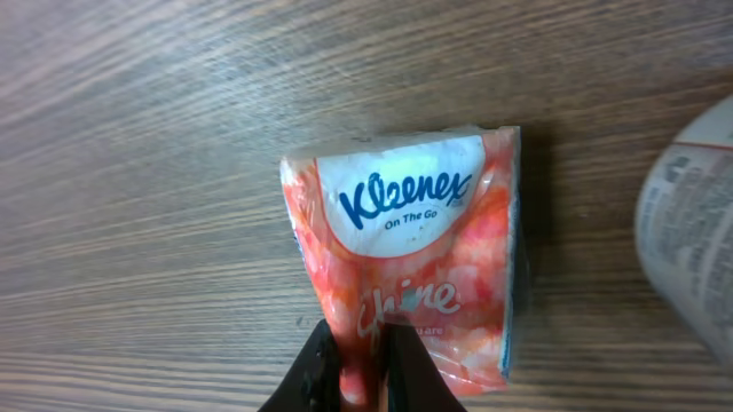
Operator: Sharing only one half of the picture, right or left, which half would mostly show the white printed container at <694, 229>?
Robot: Right
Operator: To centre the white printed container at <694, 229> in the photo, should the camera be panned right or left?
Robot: Right
